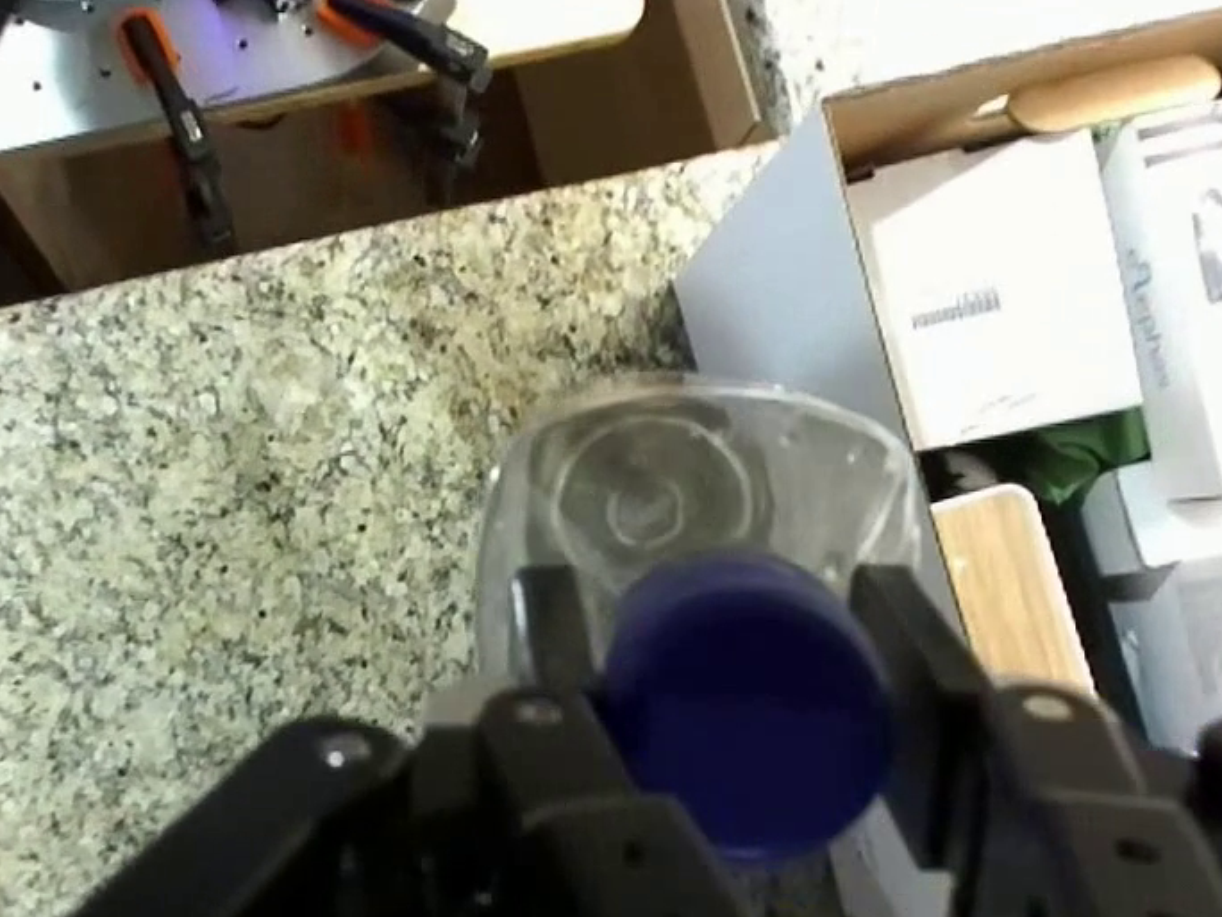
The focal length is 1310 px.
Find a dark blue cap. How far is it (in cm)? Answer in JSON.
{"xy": [744, 703], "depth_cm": 14.5}
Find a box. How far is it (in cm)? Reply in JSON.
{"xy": [983, 229], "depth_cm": 60.8}
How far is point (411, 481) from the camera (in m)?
0.763
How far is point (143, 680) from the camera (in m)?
0.730
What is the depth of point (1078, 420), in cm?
65.8
